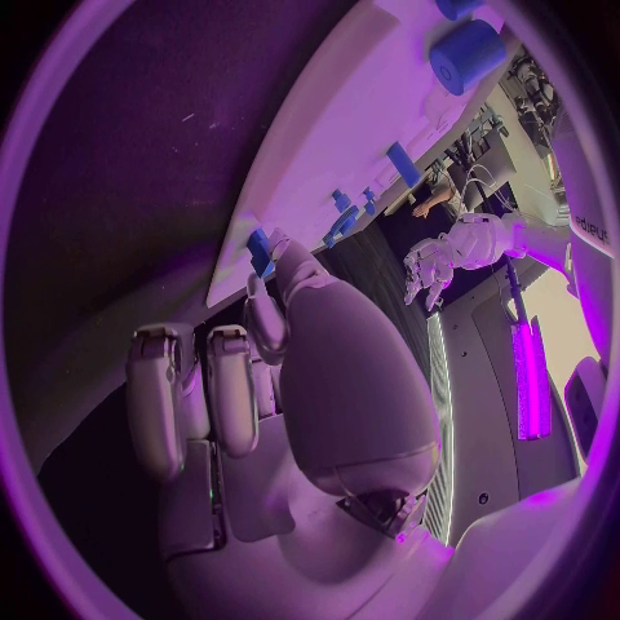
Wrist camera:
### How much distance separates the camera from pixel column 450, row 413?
4.2 feet

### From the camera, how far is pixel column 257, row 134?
0.2 feet

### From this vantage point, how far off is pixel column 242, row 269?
0.5 feet

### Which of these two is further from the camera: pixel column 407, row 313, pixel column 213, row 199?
pixel column 407, row 313

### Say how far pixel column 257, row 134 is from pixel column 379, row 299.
4.8 feet

